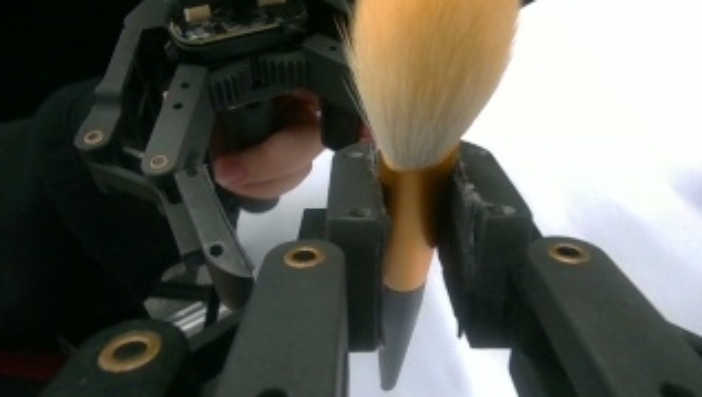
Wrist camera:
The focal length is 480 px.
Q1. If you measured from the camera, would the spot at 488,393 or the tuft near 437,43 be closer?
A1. tuft near 437,43

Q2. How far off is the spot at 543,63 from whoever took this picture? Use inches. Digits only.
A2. 15.1

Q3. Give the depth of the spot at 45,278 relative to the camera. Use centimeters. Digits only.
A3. 31.4

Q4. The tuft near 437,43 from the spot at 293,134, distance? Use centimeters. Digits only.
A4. 15.7

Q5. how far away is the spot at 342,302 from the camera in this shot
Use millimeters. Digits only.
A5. 66

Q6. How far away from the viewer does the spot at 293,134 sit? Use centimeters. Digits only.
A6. 22.2

